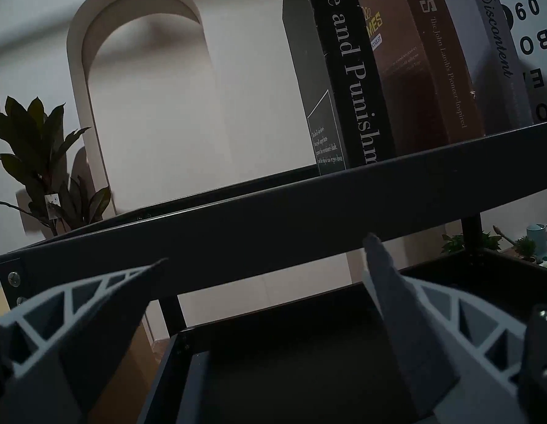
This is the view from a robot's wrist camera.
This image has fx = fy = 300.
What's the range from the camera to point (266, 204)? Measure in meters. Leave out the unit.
0.209

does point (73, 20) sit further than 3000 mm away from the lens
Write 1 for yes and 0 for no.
0

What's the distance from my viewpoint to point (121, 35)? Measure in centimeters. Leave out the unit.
164.9

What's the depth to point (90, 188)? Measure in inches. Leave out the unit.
60.9

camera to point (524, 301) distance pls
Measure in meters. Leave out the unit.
0.461

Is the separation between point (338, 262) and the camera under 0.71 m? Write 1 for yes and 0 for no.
0

